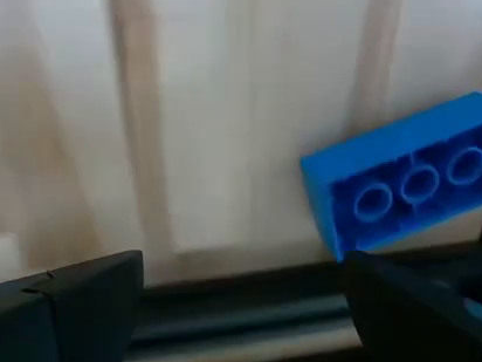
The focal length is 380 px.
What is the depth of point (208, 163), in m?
0.130
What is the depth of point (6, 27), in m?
0.102
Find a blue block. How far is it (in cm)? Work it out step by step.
Pixel: (433, 165)
Endpoints: (402, 120), (440, 221)
Size in pixels = √((440 - 402)² + (221 - 120)²) = 108 px
True size ≈ 3.6 cm
Depth = focal length · true size / size in pixels = 380 · 3.6 / 108 = 12.7 cm
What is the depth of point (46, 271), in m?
0.132
